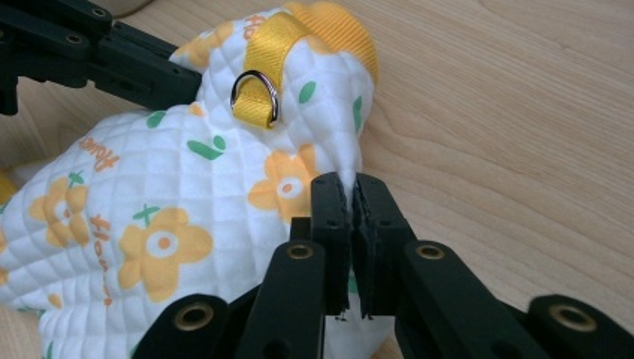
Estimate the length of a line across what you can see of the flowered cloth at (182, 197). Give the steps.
Physical size ~ 15.7 cm
Edges: (40, 322), (367, 36)
Apparent size = sqrt((367 - 40)**2 + (322 - 36)**2) = 434 px
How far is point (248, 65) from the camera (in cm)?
10.3
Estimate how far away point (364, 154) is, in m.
0.16
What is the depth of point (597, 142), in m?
0.14
